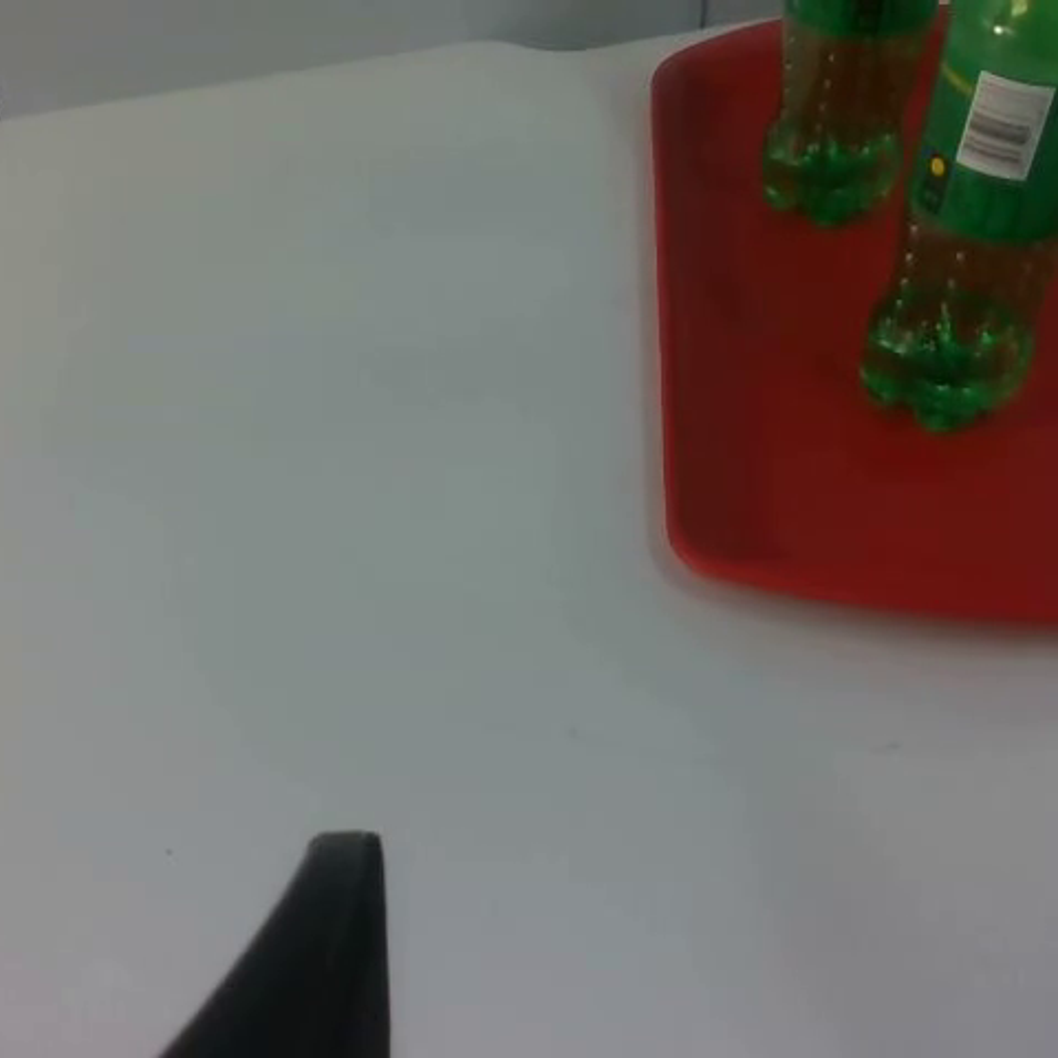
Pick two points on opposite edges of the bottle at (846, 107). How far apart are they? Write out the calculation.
Actual span: about 5.1 cm
Edge pixels: (783, 98), (903, 116)
Apparent span = sqrt((903 - 783)^2 + (116 - 98)^2) = 121 px
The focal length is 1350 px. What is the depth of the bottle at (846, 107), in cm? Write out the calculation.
Distance = focal length * actual span / apparent span = 1350 * 5.1 / 121 = 56.9 cm
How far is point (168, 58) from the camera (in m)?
0.711
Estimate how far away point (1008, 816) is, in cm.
43.1
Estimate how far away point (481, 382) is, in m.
0.570
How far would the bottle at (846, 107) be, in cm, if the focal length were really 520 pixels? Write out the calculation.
Distance = focal length * actual span / apparent span = 520 * 5.1 / 121 = 21.9 cm
